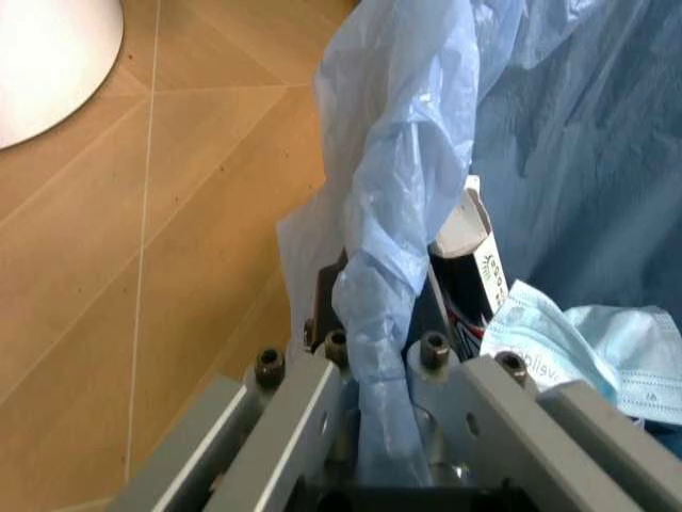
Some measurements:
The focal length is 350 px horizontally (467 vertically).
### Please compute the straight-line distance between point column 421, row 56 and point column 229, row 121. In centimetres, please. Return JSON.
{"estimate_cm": 44.6}

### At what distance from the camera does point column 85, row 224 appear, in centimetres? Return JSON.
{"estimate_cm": 41.2}

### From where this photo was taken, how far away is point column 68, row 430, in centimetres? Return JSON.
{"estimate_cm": 33.6}

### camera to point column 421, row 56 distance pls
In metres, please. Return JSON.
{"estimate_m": 0.097}

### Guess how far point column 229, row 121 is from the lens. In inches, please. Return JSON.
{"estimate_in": 19.4}

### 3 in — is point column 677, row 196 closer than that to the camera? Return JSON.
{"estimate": false}

